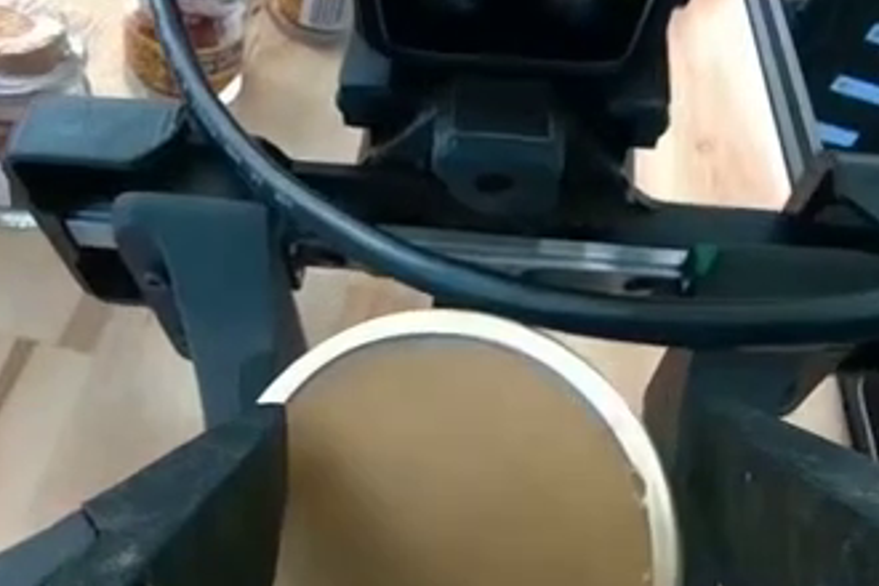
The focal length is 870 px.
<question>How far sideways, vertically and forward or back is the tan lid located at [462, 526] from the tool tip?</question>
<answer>0.002 m left, 0.009 m down and 0.005 m back</answer>
